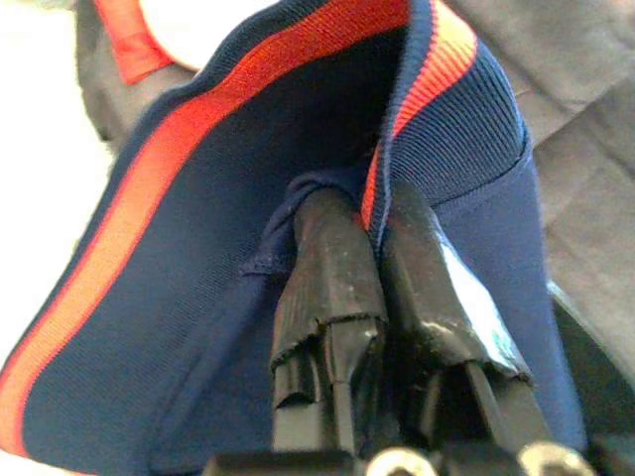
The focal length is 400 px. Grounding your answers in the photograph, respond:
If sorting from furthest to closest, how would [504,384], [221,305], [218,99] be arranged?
[221,305]
[218,99]
[504,384]

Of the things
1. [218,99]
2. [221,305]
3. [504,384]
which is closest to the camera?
[504,384]

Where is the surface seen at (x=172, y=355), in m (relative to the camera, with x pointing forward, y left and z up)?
(0.114, 0.042, -0.035)

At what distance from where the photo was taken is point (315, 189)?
0.291 ft

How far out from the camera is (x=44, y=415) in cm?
12.2

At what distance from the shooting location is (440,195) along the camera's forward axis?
99mm

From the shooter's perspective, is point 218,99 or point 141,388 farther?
point 141,388

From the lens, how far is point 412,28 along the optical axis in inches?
2.55

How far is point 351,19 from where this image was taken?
0.073 metres

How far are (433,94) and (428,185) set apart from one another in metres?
0.024

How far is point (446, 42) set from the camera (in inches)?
2.68

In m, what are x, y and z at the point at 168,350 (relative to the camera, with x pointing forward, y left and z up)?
(0.114, 0.043, -0.033)

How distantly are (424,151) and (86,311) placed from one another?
0.330 ft

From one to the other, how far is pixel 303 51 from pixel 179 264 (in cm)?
6.4

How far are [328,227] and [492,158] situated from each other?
50 mm

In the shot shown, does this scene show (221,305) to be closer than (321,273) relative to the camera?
No

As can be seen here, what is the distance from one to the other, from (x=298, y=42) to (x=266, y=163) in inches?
1.27

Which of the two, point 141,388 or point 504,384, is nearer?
point 504,384

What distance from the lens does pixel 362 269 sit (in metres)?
0.060

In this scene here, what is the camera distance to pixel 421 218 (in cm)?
6.8

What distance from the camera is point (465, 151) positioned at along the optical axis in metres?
0.093

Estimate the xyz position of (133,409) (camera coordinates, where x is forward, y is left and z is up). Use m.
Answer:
(0.119, 0.055, -0.052)

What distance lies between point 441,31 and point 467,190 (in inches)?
1.73
